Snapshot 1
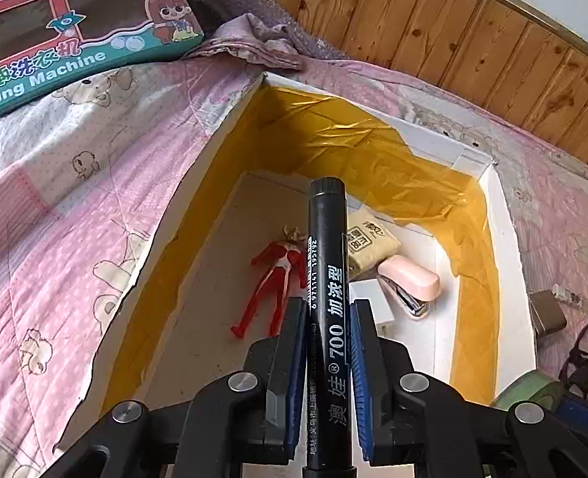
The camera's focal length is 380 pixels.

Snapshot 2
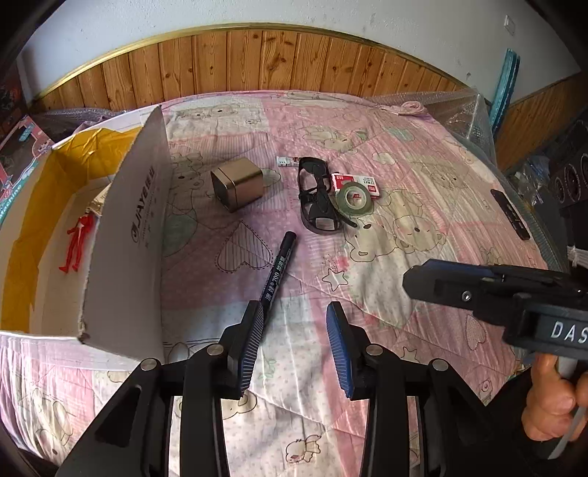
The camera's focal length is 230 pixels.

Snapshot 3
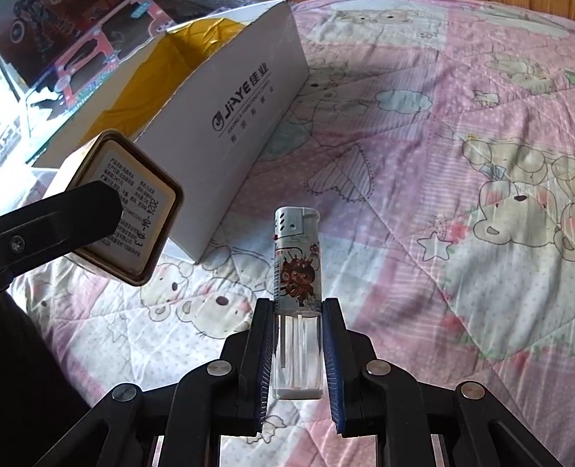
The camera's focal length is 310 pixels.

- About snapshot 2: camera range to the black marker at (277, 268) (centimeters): 23.1
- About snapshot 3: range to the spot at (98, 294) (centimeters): 29.2
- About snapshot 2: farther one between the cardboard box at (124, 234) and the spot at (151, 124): spot at (151, 124)
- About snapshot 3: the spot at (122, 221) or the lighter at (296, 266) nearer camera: spot at (122, 221)
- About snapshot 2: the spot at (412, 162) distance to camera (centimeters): 42.3
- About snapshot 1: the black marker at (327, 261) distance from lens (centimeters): 12.5
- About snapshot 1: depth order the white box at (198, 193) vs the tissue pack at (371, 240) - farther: tissue pack
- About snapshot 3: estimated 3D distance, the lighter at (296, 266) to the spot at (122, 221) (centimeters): 7.0
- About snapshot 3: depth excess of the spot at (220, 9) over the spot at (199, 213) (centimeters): 35.9
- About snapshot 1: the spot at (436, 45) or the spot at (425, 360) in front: spot at (425, 360)
